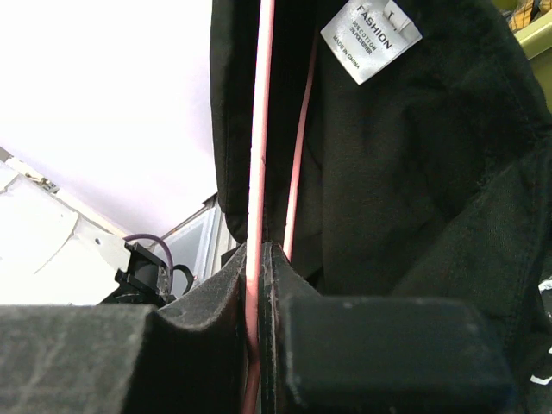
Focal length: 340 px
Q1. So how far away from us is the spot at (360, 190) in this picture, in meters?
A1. ~0.214 meters.

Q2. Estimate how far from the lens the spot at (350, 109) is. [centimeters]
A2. ~20.4 centimeters.

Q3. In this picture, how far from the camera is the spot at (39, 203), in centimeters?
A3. ~29.3 centimeters.

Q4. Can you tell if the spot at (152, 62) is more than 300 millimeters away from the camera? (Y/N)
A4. Y.

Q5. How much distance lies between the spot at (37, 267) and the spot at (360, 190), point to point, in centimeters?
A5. ~28.9 centimeters.

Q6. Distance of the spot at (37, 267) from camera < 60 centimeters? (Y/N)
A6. Y.

